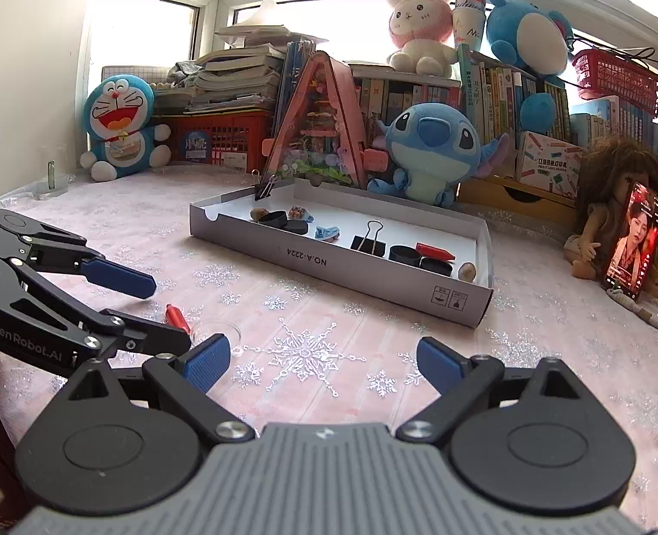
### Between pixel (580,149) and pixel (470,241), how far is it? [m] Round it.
0.31 meters

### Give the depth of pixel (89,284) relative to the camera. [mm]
221 millimeters

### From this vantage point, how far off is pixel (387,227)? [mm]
421 millimeters

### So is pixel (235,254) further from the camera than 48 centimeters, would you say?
no

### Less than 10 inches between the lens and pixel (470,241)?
no

